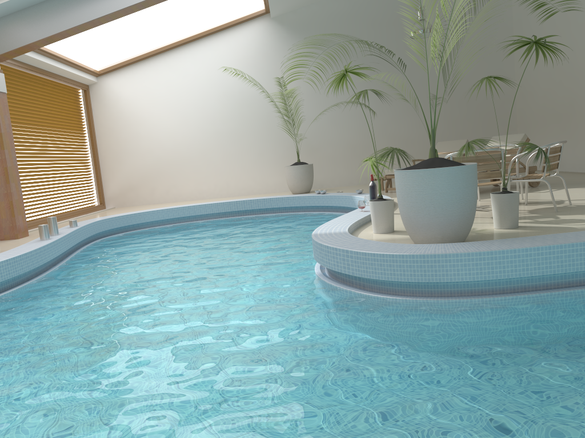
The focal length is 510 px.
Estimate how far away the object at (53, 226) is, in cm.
690.4
